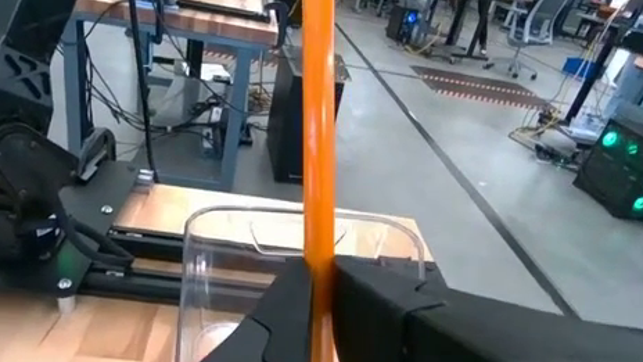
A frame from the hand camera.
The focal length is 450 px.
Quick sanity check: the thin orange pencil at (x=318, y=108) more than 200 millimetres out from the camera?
no
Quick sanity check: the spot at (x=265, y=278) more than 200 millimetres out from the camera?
yes
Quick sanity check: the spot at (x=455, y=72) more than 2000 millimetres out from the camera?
yes
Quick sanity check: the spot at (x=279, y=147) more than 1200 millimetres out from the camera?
yes
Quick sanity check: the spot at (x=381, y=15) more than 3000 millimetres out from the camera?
yes
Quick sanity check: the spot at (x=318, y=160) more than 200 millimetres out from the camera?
no
